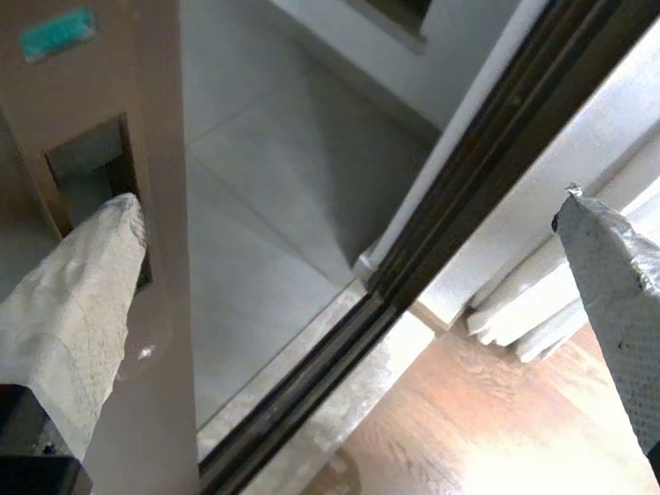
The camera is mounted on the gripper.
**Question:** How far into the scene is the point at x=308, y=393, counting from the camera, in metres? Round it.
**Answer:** 1.2 m.

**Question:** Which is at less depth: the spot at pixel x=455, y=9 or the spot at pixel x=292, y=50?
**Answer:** The spot at pixel x=455, y=9.

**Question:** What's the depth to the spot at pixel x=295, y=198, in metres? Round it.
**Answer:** 1.4 m.

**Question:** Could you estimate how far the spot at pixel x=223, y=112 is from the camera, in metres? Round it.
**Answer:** 1.5 m.

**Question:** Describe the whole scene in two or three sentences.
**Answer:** A gripper with two tape-wrapped fingers is in front of a partly open sliding door, with its left finger at a recessed handle in the brown door frame. Through the opening there is a grey tiled floor and a pale wall. On the near side there is a wooden floor lit by bright light, with white fabric hanging beside the dark door frame.

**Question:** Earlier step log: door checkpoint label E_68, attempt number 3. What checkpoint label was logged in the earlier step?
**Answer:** E_68

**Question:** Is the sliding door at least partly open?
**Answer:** Yes, the door is partly open.

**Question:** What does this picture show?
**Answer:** It shows a gripper's two wrapped fingers at a partly open brown sliding door between a wooden floor and a grey tiled floor.

